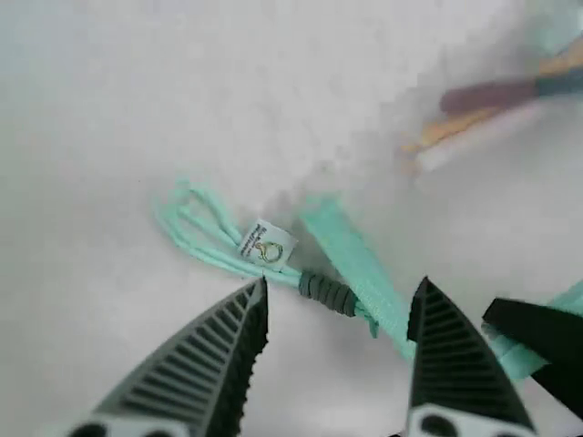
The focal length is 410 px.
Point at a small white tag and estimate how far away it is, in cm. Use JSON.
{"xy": [268, 246], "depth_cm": 25.2}
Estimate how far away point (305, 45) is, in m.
0.23
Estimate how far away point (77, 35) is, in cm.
23.5
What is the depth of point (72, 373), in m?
0.28
